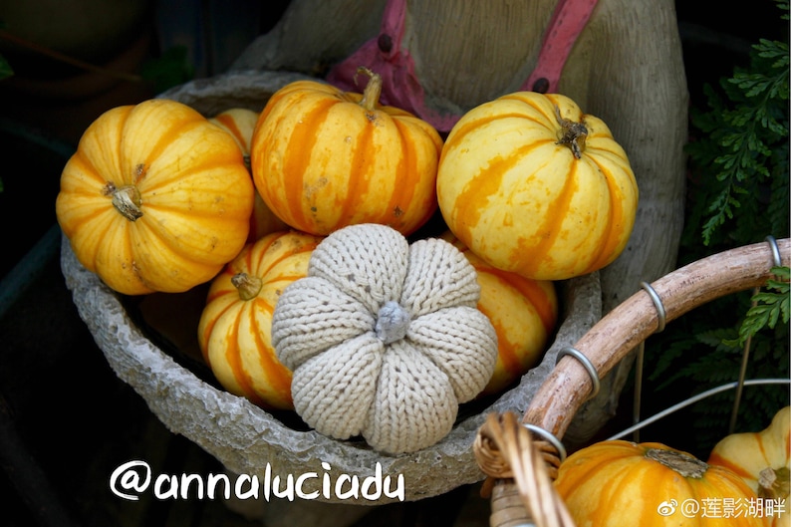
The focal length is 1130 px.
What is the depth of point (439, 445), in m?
0.499
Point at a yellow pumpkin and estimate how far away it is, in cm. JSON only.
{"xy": [537, 187], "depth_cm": 50.3}
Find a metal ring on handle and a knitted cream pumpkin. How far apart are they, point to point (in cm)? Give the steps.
Metal ring on handle: at (585, 364), depth ≈ 44.9 cm
Knitted cream pumpkin: at (384, 339), depth ≈ 47.5 cm
Offset across the image ≈ 8.1 cm
Depth offset = 47.5 - 44.9 = 2.6 cm
Total distance = √(offset across the image² + depth offset²) = √(8.1² + 2.6²) = 8.5 cm
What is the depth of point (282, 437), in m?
0.496
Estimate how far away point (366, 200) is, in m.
0.539
